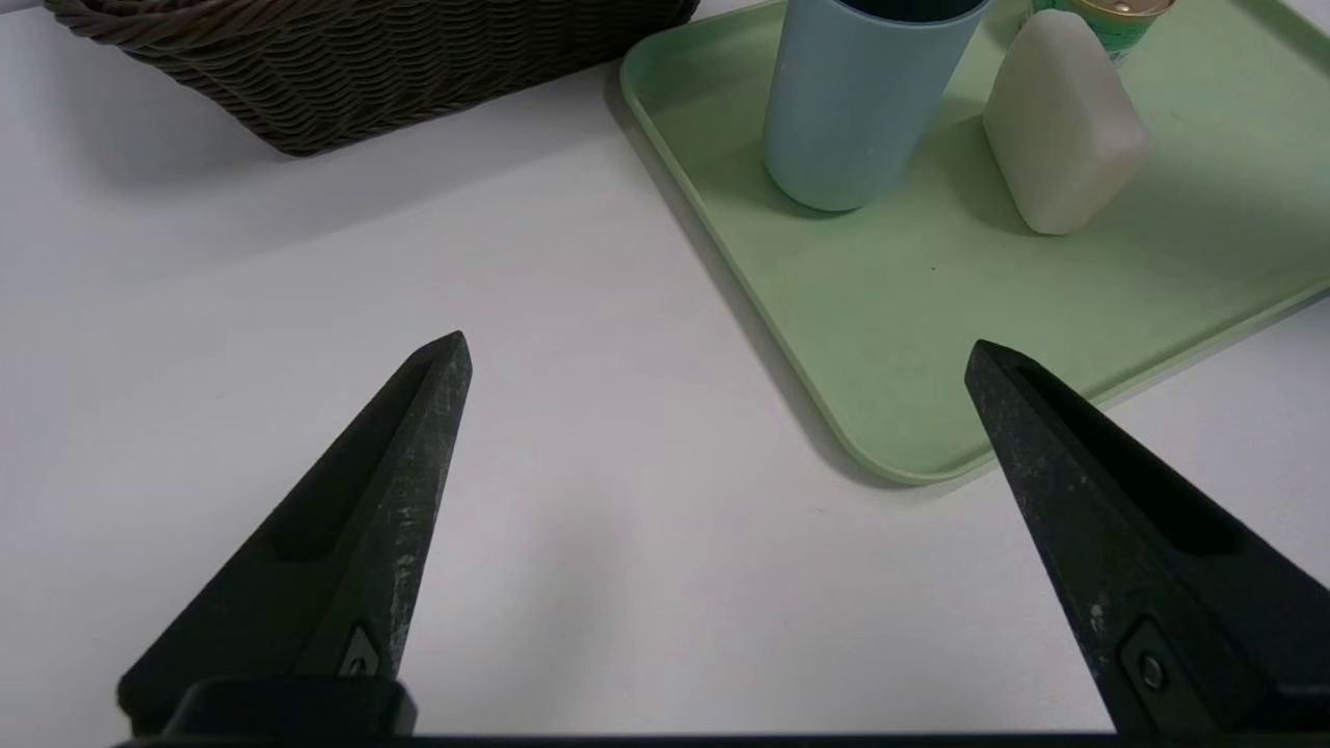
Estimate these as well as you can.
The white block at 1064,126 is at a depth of 0.279 m.
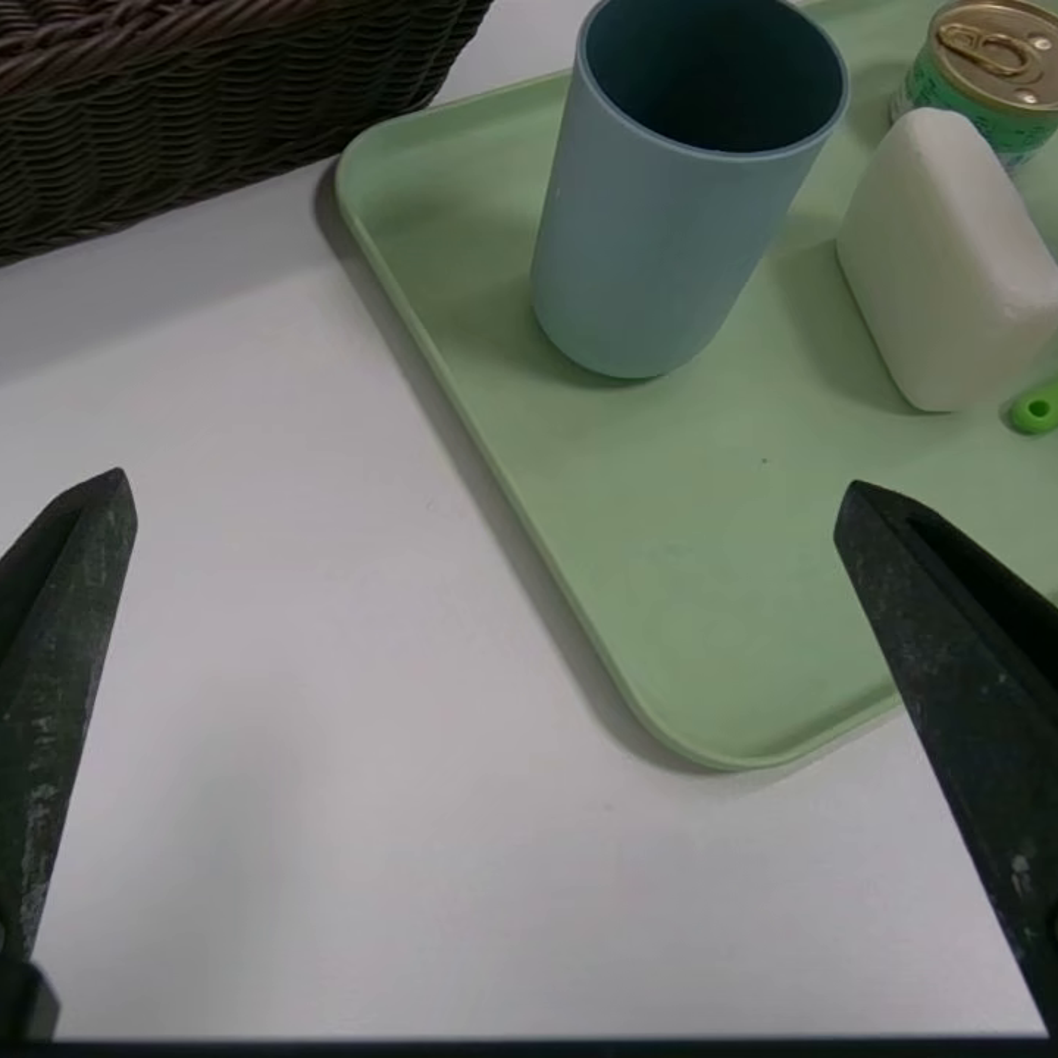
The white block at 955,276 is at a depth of 0.284 m.
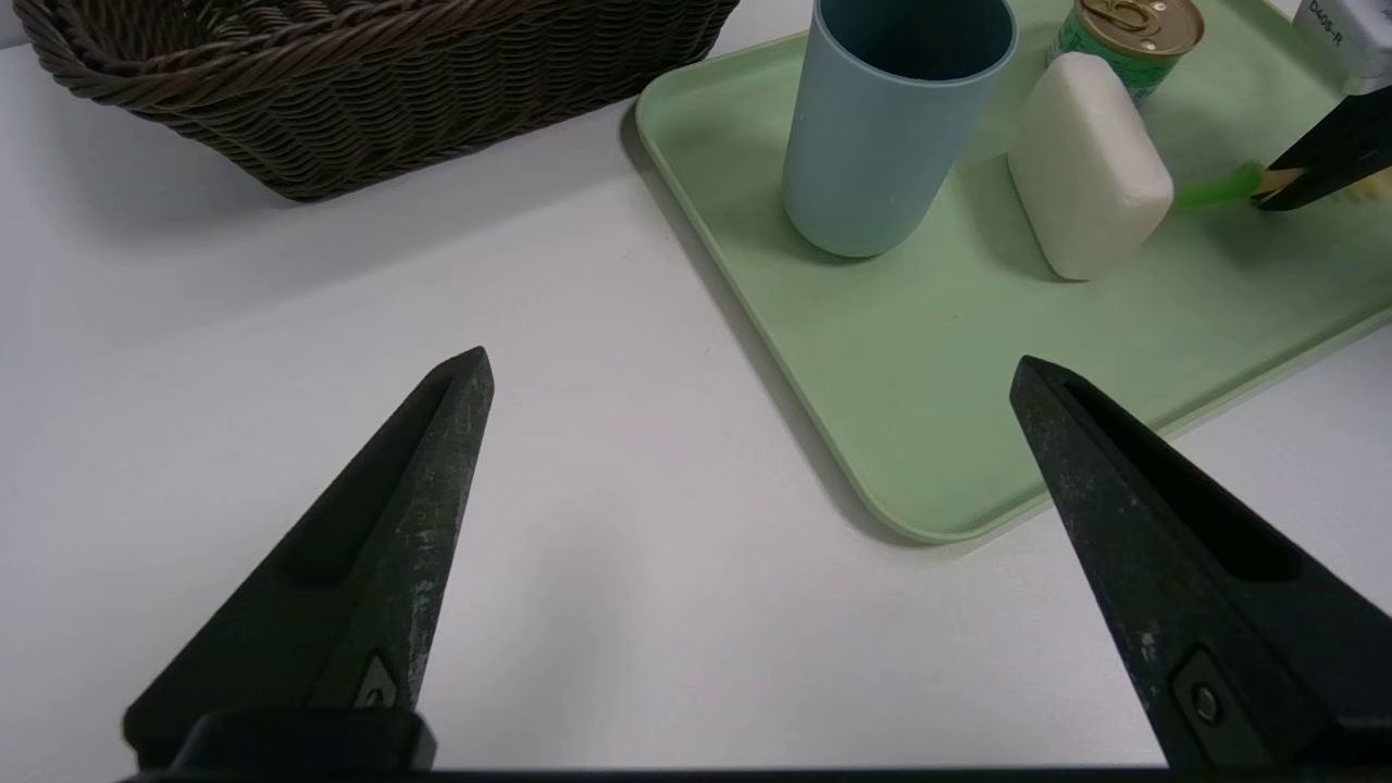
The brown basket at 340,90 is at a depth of 0.266 m.
